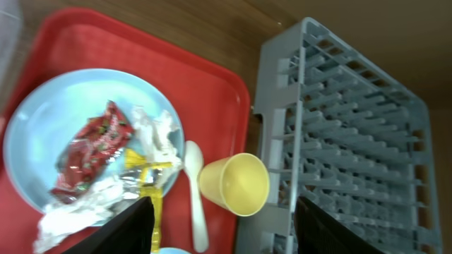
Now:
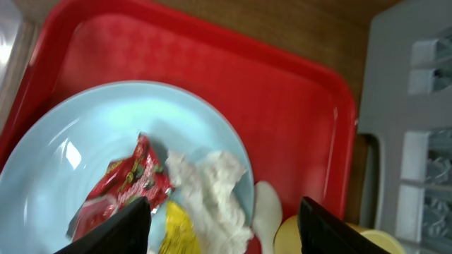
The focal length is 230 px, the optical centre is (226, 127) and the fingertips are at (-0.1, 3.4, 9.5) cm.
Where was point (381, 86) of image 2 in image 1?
[265, 84]
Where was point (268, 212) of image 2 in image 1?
[194, 158]
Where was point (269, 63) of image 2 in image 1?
[195, 66]
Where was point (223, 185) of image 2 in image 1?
[164, 129]
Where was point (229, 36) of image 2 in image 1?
[168, 46]
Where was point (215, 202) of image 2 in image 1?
[159, 138]
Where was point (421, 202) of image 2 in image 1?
[281, 148]
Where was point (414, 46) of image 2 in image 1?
[279, 61]
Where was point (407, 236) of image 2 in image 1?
[273, 167]
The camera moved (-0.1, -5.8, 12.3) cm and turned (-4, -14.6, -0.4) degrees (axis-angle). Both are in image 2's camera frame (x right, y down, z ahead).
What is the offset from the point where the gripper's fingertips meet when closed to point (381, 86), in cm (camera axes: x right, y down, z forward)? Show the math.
Match in image 1: (265, 84)
Lens distortion: small
Without the rotation = (265, 84) rotated by (4, 14.6, 0.4) degrees = (331, 63)
Disparity in x = 331 - 381 = -50 px
Pixels from centre = 331 - 226 = 105 px
Depth = (focal length * move right - pixels from centre * move ahead) / disparity = (230 * (-0.1) - 105 * 12.3) / (-50) = (-23 - 1291.5) / (-50) = -1314.5 / (-50) = 26.3 cm
Right of the camera ~ 18.1 cm
Down from the camera ~ -4.8 cm
Offset = (right, down, depth) - fingertips = (18.1, -4.8, 26.3) - (-0.1, 3.4, 9.5) = (18.2, -8.2, 16.8) cm
Between the fingers? no
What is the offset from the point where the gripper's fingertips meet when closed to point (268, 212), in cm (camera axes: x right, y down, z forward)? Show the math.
Match in image 1: (194, 158)
Lens distortion: small
Without the rotation = (194, 158) rotated by (4, 14.6, 0.4) degrees = (253, 142)
Disparity in y = 142 - 212 = -70 px
Pixels from centre = 142 - 127 = 15 px
Depth = (focal length * move down - pixels from centre * move ahead) / disparity = (230 * (-5.8) - 15 * 12.3) / (-70) = (-1334 - 184.5) / (-70) = -1518.5 / (-70) = 21.7 cm
Right of the camera = (x - centre x) * depth / focal length = (268 - 226) * 21.7 / 230 = 4.0 cm
Down from the camera = (y - centre y) * depth / focal length = (212 - 127) * 21.7 / 230 = 8.0 cm
Offset = (right, down, depth) - fingertips = (4.0, 8.0, 21.7) - (-0.1, 3.4, 9.5) = (4.1, 4.6, 12.2) cm
Between the fingers? no
